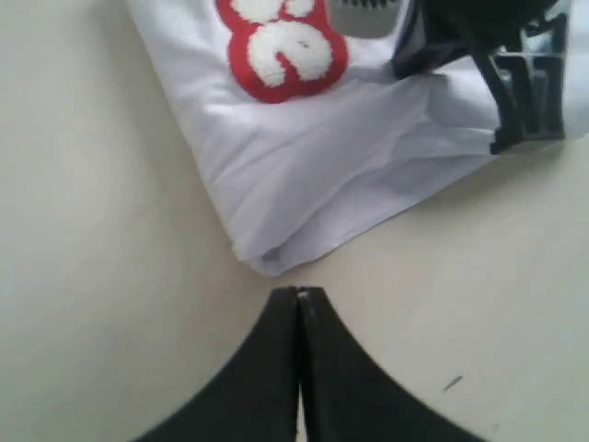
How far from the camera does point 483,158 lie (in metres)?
0.285

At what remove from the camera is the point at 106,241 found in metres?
0.274

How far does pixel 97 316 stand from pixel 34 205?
7.9 centimetres

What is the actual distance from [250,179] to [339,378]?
203 millimetres

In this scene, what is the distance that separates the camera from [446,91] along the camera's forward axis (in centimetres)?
27.9

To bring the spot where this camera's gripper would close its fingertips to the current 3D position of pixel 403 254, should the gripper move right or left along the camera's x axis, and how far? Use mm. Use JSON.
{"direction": "right", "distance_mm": 65}

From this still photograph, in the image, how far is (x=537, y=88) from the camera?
228 mm

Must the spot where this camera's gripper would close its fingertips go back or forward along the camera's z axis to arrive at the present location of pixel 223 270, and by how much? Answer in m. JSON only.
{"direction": "forward", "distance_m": 0.151}

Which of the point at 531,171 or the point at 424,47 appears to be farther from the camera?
the point at 531,171

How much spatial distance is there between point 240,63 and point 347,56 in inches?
2.69

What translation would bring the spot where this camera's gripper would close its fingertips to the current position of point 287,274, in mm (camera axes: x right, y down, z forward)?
(-5, 12, 151)

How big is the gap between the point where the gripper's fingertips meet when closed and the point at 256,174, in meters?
0.160

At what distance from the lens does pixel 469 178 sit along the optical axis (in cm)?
28.4

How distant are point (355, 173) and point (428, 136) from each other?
2.02 inches

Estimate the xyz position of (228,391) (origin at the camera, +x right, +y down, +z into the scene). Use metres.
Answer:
(-0.010, 0.030, 0.071)

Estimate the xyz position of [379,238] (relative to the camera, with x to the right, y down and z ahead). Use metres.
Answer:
(0.053, 0.023, 0.275)

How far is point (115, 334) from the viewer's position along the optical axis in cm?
26.2

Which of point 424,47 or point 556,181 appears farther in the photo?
point 556,181

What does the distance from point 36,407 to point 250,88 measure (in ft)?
0.722

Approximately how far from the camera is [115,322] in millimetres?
264

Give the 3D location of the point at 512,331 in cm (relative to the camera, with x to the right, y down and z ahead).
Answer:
(12.7, 7.6, 26.5)

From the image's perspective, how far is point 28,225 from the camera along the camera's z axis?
0.905 ft

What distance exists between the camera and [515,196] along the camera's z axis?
281mm

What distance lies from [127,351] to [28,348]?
56 mm
